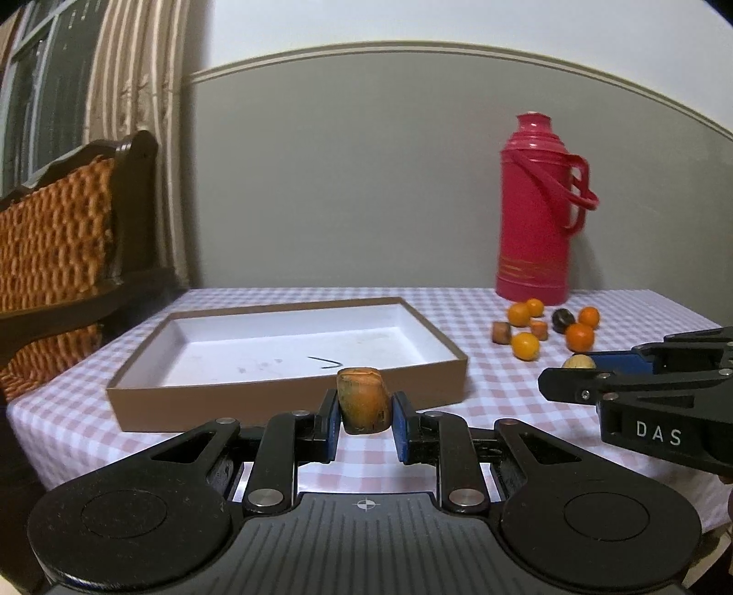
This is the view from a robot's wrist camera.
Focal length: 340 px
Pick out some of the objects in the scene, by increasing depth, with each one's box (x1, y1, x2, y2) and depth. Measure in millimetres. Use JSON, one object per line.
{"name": "orange fruit", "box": [511, 332, 540, 361], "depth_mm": 371}
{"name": "orange fruit", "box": [565, 323, 595, 352], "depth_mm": 375}
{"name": "brown cardboard box", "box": [107, 298, 468, 432], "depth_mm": 376}
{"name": "brown cube", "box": [492, 321, 512, 345], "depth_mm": 417}
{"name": "brown cube", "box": [530, 320, 548, 341], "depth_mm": 427}
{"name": "dark green round fruit", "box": [552, 308, 576, 334], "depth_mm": 443}
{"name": "orange fruit", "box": [578, 307, 601, 329], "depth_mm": 446}
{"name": "orange fruit", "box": [507, 303, 531, 327], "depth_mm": 473}
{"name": "orange fruit", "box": [526, 298, 544, 318], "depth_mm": 508}
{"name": "red thermos", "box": [496, 112, 598, 305], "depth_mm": 512}

